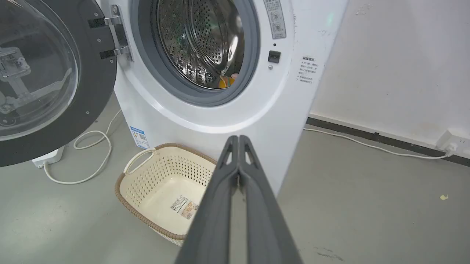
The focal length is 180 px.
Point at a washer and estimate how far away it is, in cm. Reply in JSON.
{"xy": [209, 64], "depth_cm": 83.9}
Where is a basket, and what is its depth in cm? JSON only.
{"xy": [160, 189], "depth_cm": 64.7}
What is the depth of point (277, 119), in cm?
41.8
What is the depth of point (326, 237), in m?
0.550
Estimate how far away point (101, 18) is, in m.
0.417
